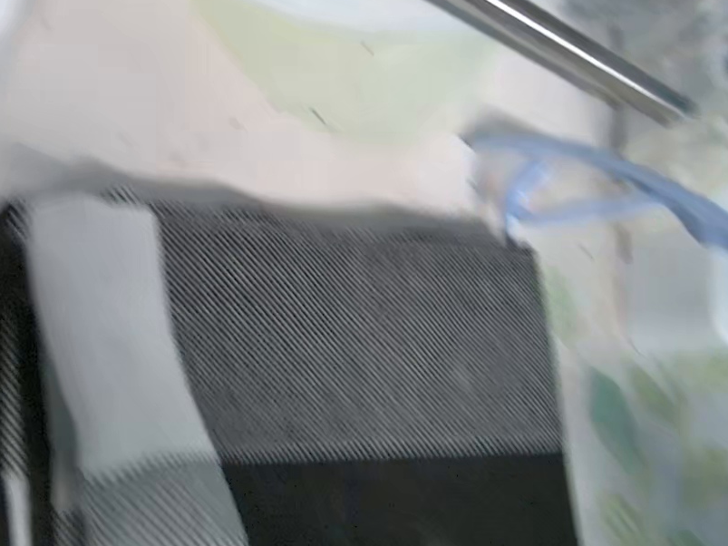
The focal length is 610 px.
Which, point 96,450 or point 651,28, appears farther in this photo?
point 651,28

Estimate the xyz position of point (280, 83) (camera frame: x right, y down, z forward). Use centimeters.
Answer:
(-3.6, -7.4, 25.3)

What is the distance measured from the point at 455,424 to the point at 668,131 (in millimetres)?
216

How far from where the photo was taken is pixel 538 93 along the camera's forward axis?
36.5 centimetres

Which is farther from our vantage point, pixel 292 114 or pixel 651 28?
pixel 651 28

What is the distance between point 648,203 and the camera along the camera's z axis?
385 mm

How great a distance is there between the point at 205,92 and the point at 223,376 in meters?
0.105

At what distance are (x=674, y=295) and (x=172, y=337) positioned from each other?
0.279 meters

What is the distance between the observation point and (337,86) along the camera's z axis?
0.274 metres

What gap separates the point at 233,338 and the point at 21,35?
0.121 m

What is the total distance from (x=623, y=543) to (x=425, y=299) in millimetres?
173

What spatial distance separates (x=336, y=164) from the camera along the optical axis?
0.267m

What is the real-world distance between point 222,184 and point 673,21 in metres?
0.272

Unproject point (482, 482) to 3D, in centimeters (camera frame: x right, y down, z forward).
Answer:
(4.0, 7.4, 26.0)

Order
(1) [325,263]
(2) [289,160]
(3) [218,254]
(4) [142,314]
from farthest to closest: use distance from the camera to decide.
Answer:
(2) [289,160] > (1) [325,263] > (3) [218,254] > (4) [142,314]

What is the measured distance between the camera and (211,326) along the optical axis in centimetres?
19.2

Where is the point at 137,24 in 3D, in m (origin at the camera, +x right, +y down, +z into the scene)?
(-0.085, -0.088, 0.212)

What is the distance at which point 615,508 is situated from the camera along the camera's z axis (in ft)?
1.145

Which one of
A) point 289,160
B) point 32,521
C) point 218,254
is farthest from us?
point 289,160

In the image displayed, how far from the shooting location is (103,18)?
0.203 meters

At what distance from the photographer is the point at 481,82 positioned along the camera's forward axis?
336 mm

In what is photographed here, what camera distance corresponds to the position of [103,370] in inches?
6.43

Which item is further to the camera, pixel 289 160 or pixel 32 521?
pixel 289 160
